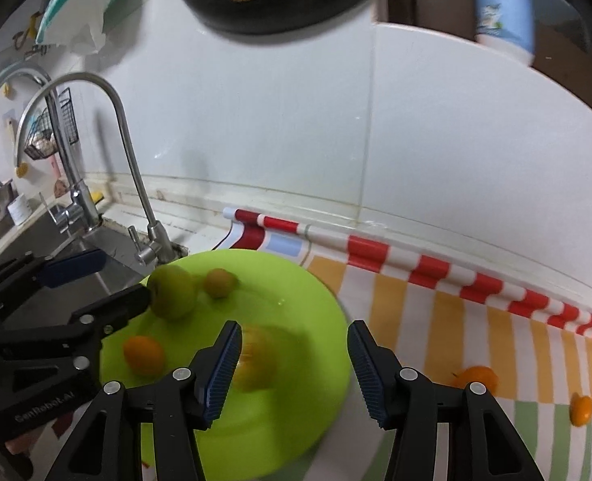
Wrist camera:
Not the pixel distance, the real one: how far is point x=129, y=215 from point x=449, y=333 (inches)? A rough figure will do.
20 in
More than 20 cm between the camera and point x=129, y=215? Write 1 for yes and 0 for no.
1
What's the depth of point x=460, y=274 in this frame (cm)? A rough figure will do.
21 cm
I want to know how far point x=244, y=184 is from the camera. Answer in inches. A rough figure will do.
12 in
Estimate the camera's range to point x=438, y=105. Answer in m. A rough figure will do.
0.16 m
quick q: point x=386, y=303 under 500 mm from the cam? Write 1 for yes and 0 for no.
1
